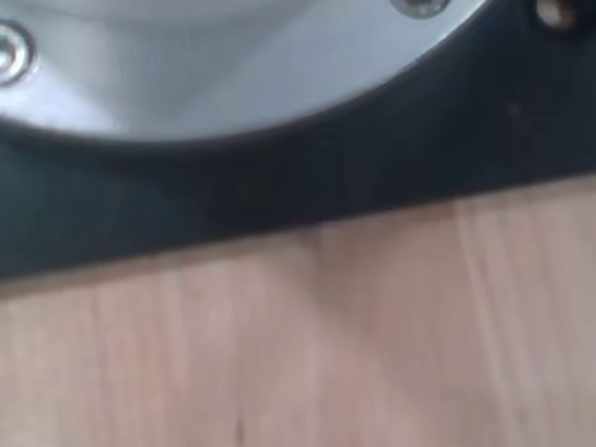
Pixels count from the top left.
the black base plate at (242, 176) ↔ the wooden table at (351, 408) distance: 4.0 cm
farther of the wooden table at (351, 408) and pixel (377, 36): the wooden table at (351, 408)
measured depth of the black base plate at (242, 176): 16.5 cm
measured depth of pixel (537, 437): 18.5 cm
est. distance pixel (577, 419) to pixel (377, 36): 6.3 cm
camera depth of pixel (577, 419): 18.6 cm
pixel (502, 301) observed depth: 18.7 cm
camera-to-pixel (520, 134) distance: 18.4 cm
